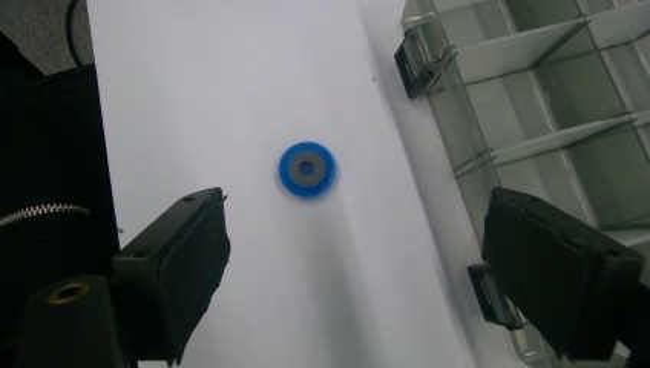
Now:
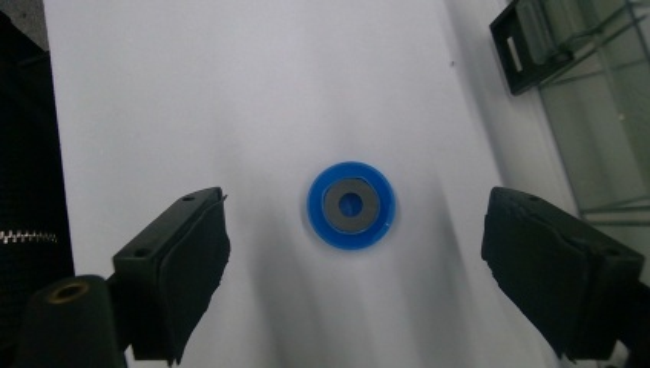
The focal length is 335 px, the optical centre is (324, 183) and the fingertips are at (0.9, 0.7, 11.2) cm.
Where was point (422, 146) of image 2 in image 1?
[354, 132]
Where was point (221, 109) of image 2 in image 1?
[220, 110]
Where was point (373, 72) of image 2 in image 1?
[320, 84]
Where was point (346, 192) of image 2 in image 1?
[304, 160]
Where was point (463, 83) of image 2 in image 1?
[380, 92]
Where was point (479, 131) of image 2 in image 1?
[391, 122]
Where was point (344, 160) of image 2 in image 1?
[302, 140]
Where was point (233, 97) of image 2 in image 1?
[228, 102]
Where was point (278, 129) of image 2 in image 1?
[258, 122]
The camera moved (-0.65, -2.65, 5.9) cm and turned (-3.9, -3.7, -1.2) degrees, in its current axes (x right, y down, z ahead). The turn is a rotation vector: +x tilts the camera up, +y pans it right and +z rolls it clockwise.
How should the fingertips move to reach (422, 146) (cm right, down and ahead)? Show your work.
In image 1: (354, 132)
Lens distortion: small
Without the rotation = (354, 132) rotated by (3.9, 3.7, 1.2) degrees = (378, 109)
Shift in x = 378 - 422 = -44 px
Pixels from centre = 378 - 324 = 54 px
Depth = (focal length × move right - pixels from centre × move ahead) / shift = (335 × (-0.65) - 54 × 5.9) / (-44) = (-217.75 - 318.6) / (-44) = -536.35 / (-44) = 12.2 cm
Right of the camera = (x - centre x) × depth / focal length = (422 - 324) × 12.2 / 335 = 3.6 cm
Down from the camera = (y - centre y) × depth / focal length = (146 - 183) × 12.2 / 335 = -1.3 cm
From the fingertips = (right, down, depth) - fingertips = (3.6, -1.3, 12.2) - (0.9, 0.7, 11.2) = (2.7, -2.0, 1.0) cm
Between the fingers? no
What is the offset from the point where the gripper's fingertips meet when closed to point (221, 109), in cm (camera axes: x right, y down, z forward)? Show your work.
In image 1: (220, 110)
Lens distortion: small
Without the rotation = (220, 110) rotated by (3.9, 3.7, 1.2) degrees = (243, 85)
Shift in y = 85 - 109 = -24 px
Pixels from centre = 85 - 183 = -98 px
Depth = (focal length × move down - pixels from centre × move ahead) / shift = (335 × (-2.65) - (-98) × 5.9) / (-24) = (-887.75 - (-578.2)) / (-24) = -309.55 / (-24) = 12.9 cm
Right of the camera = (x - centre x) × depth / focal length = (221 - 324) × 12.9 / 335 = -4.0 cm
Down from the camera = (y - centre y) × depth / focal length = (109 - 183) × 12.9 / 335 = -2.8 cm
From the fingertips = (right, down, depth) - fingertips = (-4.0, -2.8, 12.9) - (0.9, 0.7, 11.2) = (-4.9, -3.5, 1.7) cm
Between the fingers? no
